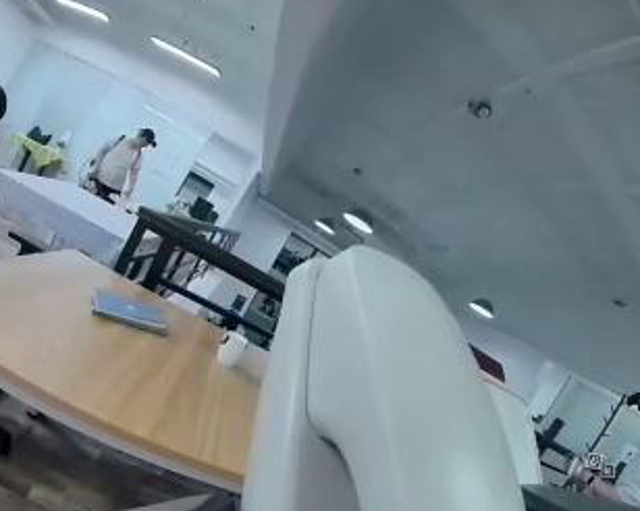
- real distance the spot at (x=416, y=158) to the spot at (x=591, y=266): 9 feet.
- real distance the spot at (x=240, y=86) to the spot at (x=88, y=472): 18 feet.
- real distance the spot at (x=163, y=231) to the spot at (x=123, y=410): 3 feet.
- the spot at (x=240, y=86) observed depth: 17 feet.
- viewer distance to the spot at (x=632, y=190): 7 feet.
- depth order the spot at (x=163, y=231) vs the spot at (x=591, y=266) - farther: The spot at (x=591, y=266).
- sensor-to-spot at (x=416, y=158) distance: 14 feet.
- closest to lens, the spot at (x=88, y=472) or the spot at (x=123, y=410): The spot at (x=123, y=410).
